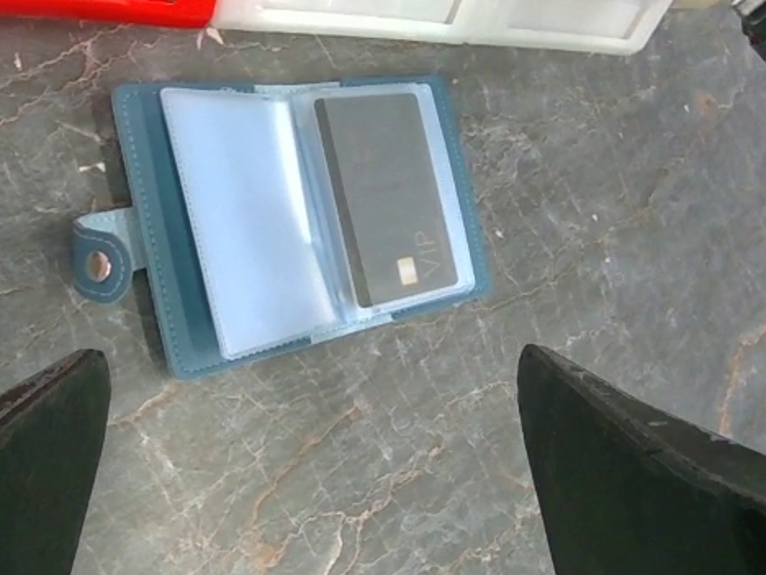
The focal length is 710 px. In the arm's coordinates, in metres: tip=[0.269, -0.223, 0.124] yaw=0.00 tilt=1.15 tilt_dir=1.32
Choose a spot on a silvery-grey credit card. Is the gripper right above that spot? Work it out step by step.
Silvery-grey credit card: pixel (369, 123)
Spot straight below the gripper: (156, 388)
Offset right in the picture ≈ 0.080 m
Offset up in the picture ≈ 0.109 m
Picture right, in the arm's axes = (cos(yaw), sin(yaw)) = (cos(0.00), sin(0.00)) = (1.000, 0.000)
Picture up, in the arm's axes = (-sin(yaw), cos(yaw)) = (0.000, 1.000)
Move = offset right × picture right + offset up × picture up = 0.080 × (1.000, 0.000) + 0.109 × (0.000, 1.000) = (0.080, 0.109) m
Goal = tip + move = (0.269, -0.223) + (0.080, 0.109) = (0.349, -0.114) m
Length of the move = √(0.080² + 0.109²) = 0.135 m
Lined up (within 0.02 m)? 0.135 ≥ 0.02, so no
